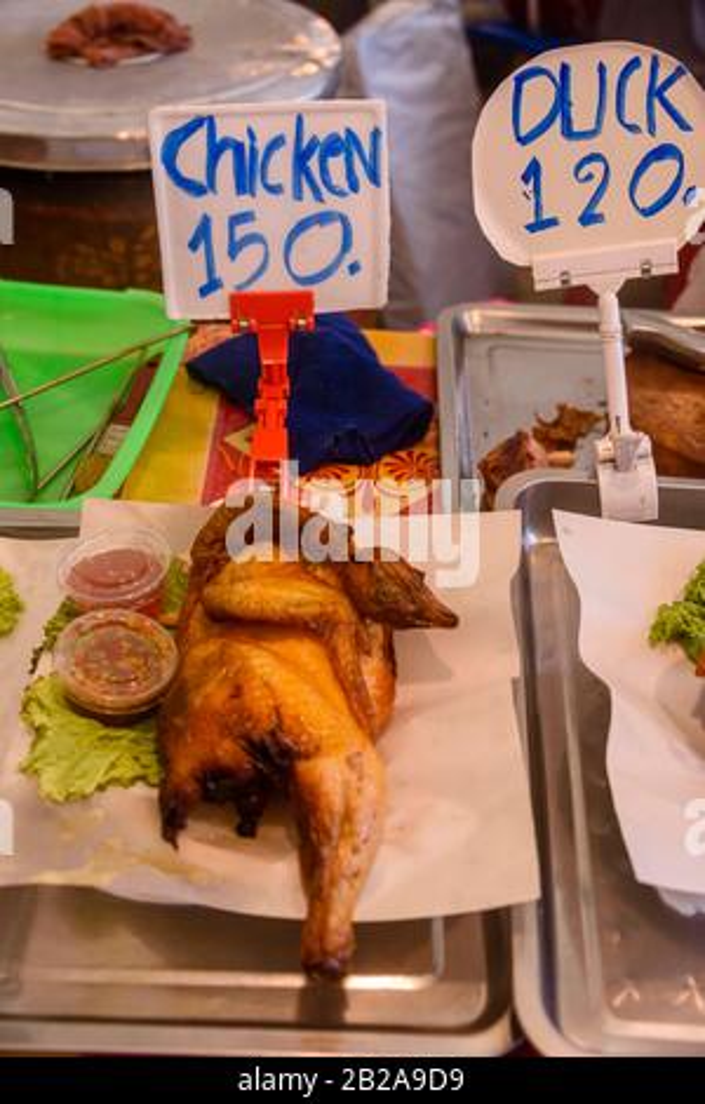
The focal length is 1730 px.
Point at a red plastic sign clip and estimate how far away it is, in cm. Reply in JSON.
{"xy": [273, 360], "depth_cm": 108.5}
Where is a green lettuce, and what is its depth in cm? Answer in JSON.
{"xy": [83, 748], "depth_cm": 96.4}
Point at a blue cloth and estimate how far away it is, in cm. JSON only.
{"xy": [325, 393], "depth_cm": 129.1}
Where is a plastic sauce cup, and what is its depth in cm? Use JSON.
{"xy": [116, 663], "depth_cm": 100.4}
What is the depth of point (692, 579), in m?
1.066
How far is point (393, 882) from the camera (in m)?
0.907
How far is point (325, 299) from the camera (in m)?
1.062
